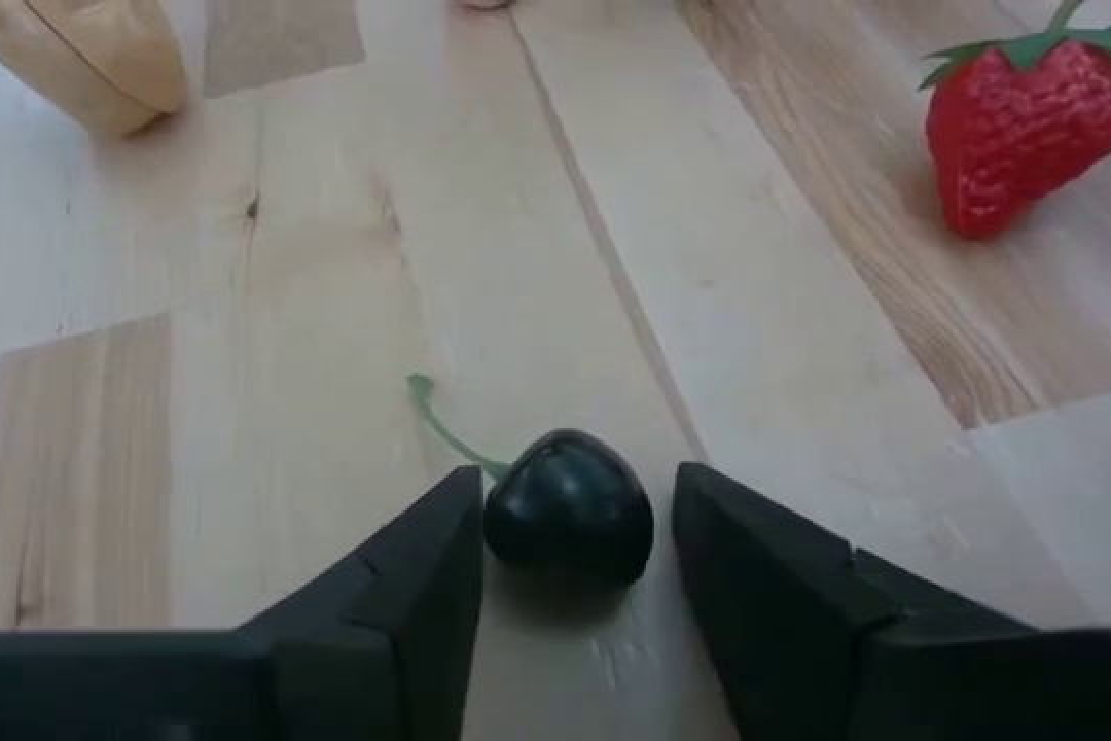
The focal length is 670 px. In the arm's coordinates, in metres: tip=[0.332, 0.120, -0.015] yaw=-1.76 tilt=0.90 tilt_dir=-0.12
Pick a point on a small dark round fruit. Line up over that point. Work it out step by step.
Small dark round fruit: pixel (568, 513)
Spot straight below the gripper: (583, 489)
Error right in the picture ≈ -0.002 m
Error up in the picture ≈ -0.009 m
Picture right, in the arm's axes = (cos(yaw), sin(yaw)) = (cos(-1.76), sin(-1.76)) = (-0.188, -0.982)
Picture up, in the arm's axes = (-sin(yaw), cos(yaw)) = (0.982, -0.188)
Move = error right * picture right + error up * picture up = -0.002 * (-0.188, -0.982) + (-0.009) * (0.982, -0.188) = (-0.008, 0.004) m
New position = tip + move = (0.332, 0.120) + (-0.008, 0.004) = (0.324, 0.124) m
Length of the move = sqrt((-0.008)^2 + 0.004^2) = 0.009 m
Lined up to begin with (within 0.02 m)? 0.009 < 0.02, so yes
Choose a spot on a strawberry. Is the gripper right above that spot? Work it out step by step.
Strawberry: pixel (1040, 99)
Spot straight below the gripper: (583, 489)
Error right in the picture ≈ 0.084 m
Error up in the picture ≈ 0.064 m
Picture right, in the arm's axes = (cos(yaw), sin(yaw)) = (cos(-1.76), sin(-1.76)) = (-0.188, -0.982)
Picture up, in the arm's axes = (-sin(yaw), cos(yaw)) = (0.982, -0.188)
Move = error right * picture right + error up * picture up = 0.084 * (-0.188, -0.982) + 0.064 * (0.982, -0.188) = (0.047, -0.095) m
New position = tip + move = (0.332, 0.120) + (0.047, -0.095) = (0.379, 0.025) m
Length of the move = sqrt(0.047^2 + (-0.095)^2) = 0.106 m
Lined up (within 0.02 m)? 0.106 >= 0.02, so no
